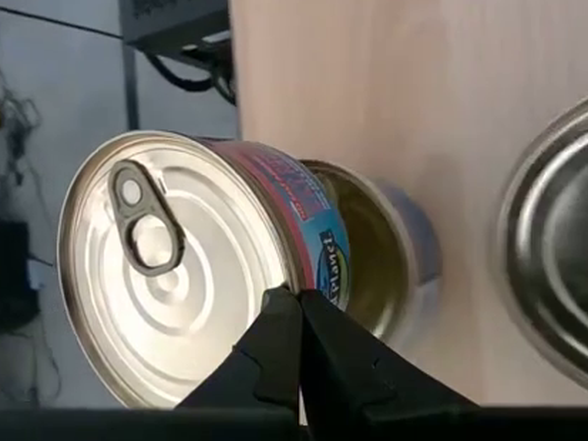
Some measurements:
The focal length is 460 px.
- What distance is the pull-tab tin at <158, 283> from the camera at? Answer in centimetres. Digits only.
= 12.6
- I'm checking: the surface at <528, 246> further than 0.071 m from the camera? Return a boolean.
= True
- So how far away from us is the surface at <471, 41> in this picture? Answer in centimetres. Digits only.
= 17.8
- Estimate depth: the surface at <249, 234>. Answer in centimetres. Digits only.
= 10.8
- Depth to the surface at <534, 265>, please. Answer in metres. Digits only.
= 0.130
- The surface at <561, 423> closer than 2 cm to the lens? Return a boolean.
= False
